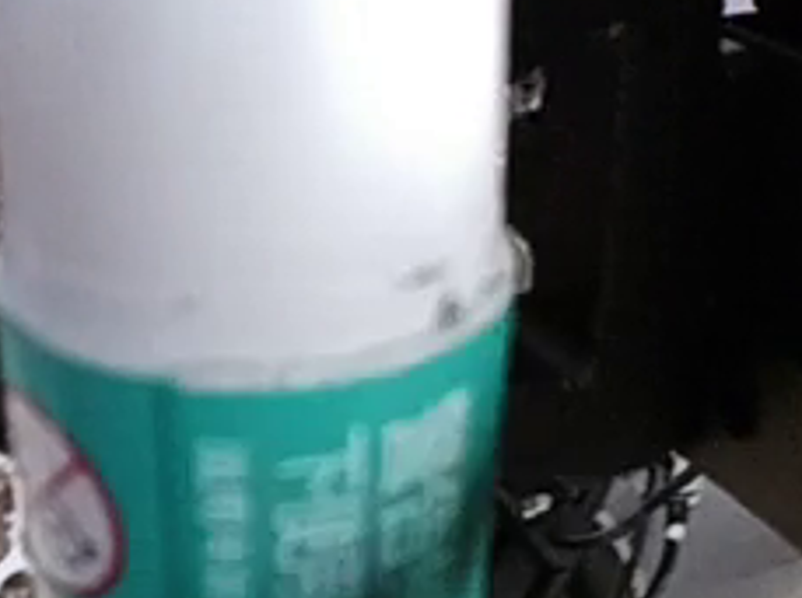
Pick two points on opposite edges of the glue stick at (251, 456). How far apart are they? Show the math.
Physical size ≈ 2.0 cm
Edge pixels: (15, 456), (492, 456)
Apparent size = 492 − 15 = 477 px
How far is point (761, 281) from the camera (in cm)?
11.6
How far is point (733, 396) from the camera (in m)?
0.12
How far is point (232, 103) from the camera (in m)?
0.04
